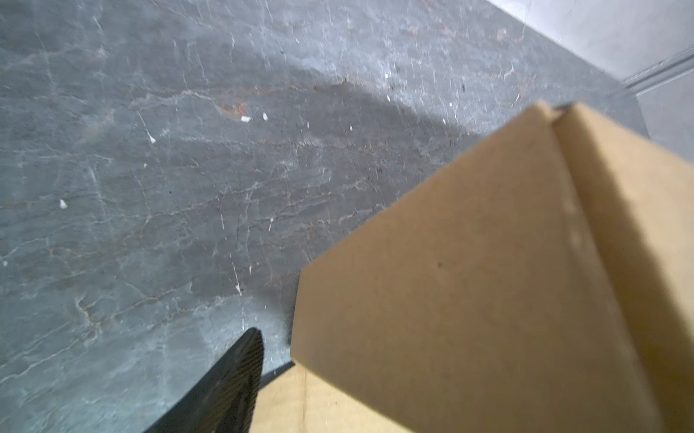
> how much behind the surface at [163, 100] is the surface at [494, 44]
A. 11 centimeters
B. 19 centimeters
B. 19 centimeters
